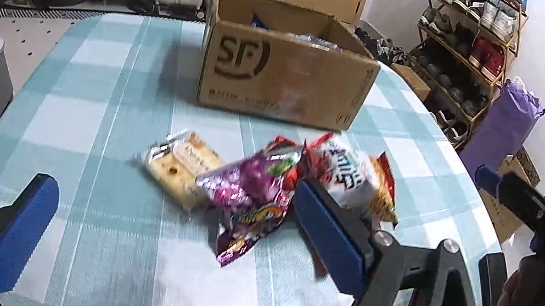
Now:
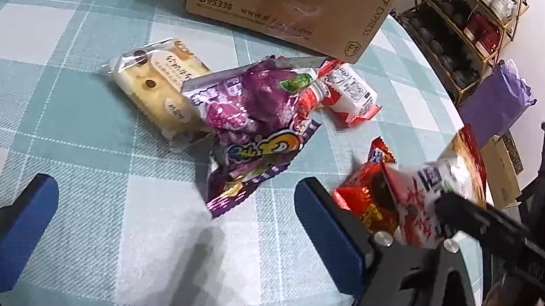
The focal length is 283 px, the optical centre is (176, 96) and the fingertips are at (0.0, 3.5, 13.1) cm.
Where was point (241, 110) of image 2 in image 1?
[239, 190]
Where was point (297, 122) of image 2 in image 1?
[280, 196]
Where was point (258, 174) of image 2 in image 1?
[256, 234]
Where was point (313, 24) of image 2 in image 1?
[306, 104]
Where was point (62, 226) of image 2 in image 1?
[111, 274]
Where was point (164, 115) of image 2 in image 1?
[184, 194]
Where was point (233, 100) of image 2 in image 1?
[233, 184]
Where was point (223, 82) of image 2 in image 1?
[226, 172]
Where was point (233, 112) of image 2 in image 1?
[233, 193]
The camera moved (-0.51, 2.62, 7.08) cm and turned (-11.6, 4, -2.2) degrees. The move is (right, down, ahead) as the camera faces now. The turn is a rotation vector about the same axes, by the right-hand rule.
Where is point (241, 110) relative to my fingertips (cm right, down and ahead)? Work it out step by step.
Same point in image 1: (239, 190)
Lens distortion: too large to triangulate
Estimated depth ≈ 17.0 cm
Right of the camera = (x - centre x) · depth / focal length = (241 - 176) · 17.0 / 283 = 3.9 cm
Down from the camera = (y - centre y) · depth / focal length = (110 - 96) · 17.0 / 283 = 0.8 cm
Offset = (right, down, depth) - fingertips = (3.9, 0.8, 17.0) - (0.0, 3.5, 13.1) = (3.9, -2.7, 3.9) cm
Is that point where the fingertips would close? no
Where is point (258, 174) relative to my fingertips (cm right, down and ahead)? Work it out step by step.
Same point in image 1: (256, 234)
Lens distortion: too large to triangulate
Estimated depth ≈ 17.8 cm
Right of the camera ≈ 5.5 cm
Down from the camera ≈ 5.2 cm
Offset = (right, down, depth) - fingertips = (5.5, 5.2, 17.8) - (0.0, 3.5, 13.1) = (5.5, 1.7, 4.7) cm
Is that point where the fingertips would close? no
